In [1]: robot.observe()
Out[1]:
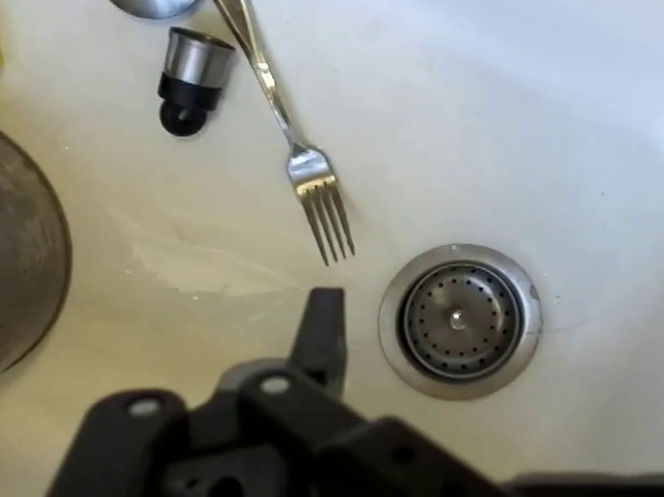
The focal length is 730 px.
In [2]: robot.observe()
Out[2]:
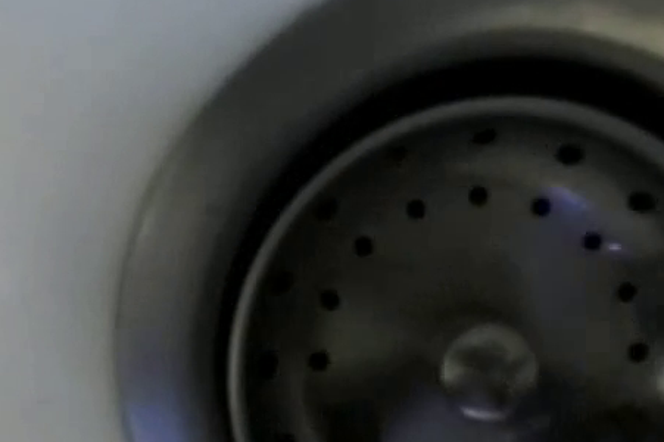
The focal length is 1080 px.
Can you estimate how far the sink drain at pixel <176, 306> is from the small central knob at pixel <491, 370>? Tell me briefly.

About 0.046 m, straight-line.

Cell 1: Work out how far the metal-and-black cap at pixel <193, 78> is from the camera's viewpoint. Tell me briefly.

0.429 m, roughly.

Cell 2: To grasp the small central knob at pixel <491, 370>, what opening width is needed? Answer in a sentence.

I'd estimate 0.013 m.

